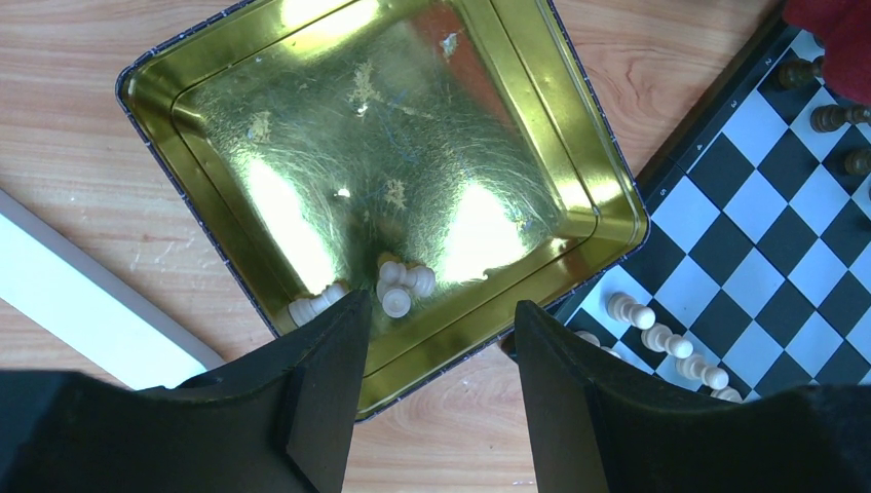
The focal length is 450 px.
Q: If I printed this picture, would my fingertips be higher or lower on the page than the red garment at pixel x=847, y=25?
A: lower
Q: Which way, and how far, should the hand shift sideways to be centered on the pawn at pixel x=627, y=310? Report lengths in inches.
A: 4 right
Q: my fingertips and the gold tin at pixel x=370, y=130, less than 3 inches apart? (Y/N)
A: N
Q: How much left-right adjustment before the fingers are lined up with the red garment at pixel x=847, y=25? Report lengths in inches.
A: 6 right
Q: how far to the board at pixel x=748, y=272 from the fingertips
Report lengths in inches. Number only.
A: 8
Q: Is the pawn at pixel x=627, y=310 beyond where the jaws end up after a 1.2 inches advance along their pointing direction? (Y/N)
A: Y
